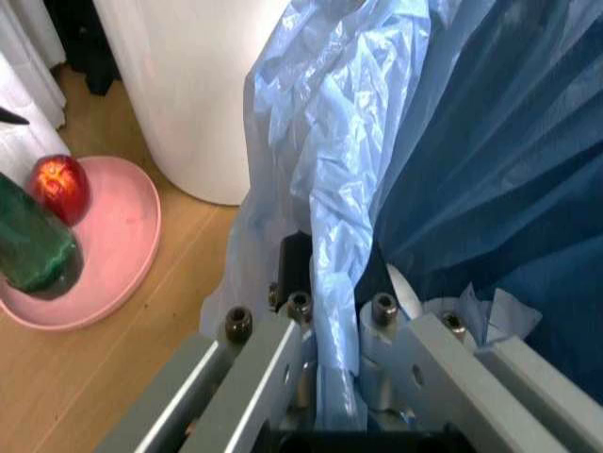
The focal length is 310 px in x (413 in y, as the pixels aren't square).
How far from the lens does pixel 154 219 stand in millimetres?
435

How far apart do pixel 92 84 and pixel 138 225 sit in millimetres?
276

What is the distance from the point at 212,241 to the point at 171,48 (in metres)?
0.211

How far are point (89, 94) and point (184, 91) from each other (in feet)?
1.106

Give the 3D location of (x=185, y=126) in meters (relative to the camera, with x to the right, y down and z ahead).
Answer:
(-0.146, -0.098, 0.385)

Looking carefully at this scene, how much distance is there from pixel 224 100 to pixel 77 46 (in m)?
0.445

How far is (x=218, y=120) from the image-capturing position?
371 mm

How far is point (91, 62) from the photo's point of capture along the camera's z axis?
567 mm

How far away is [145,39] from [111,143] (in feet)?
0.835

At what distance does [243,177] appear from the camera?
0.441 meters

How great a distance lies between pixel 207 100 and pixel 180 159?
10.9 centimetres

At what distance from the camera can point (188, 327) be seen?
0.402 meters

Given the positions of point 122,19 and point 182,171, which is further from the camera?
point 182,171

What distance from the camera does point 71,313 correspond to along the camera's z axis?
377 mm

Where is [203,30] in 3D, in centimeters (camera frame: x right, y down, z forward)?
(-9.4, -14.7, 29.7)

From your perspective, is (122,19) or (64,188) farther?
(64,188)

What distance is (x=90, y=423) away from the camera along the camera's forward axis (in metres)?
0.347

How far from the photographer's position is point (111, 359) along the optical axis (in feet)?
1.236

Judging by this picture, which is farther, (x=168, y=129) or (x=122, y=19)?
(x=168, y=129)

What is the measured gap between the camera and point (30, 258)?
34.8 cm

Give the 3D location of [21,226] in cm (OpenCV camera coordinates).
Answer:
(-30.7, -0.2, 33.0)
